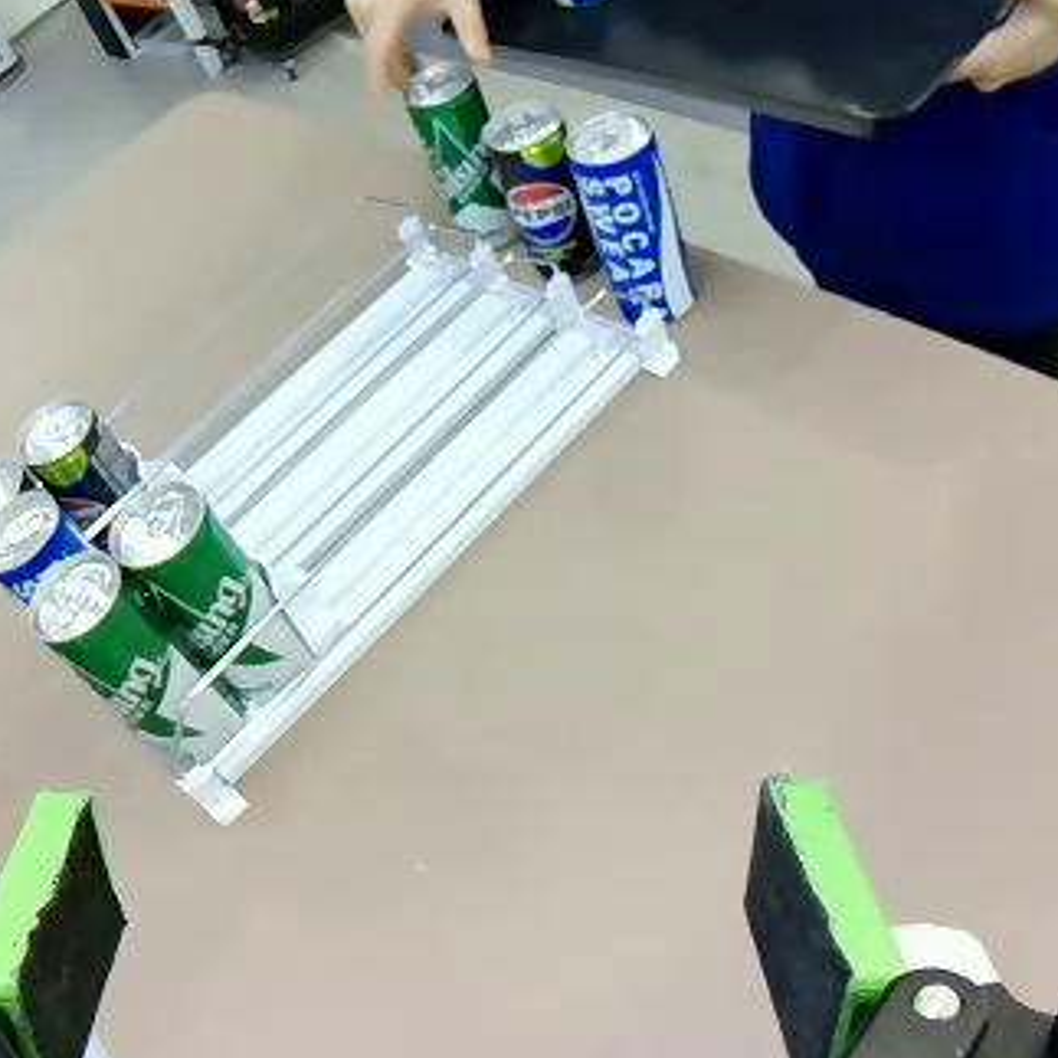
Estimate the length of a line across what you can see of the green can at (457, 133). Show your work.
Actual size: about 13.2 cm
Endpoints: (430, 64), (499, 237)
Size in pixels = sqrt((499 - 430)^2 + (237 - 64)^2) = 186 px
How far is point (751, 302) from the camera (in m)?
0.720
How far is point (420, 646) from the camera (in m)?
0.632
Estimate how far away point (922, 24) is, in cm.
66.3
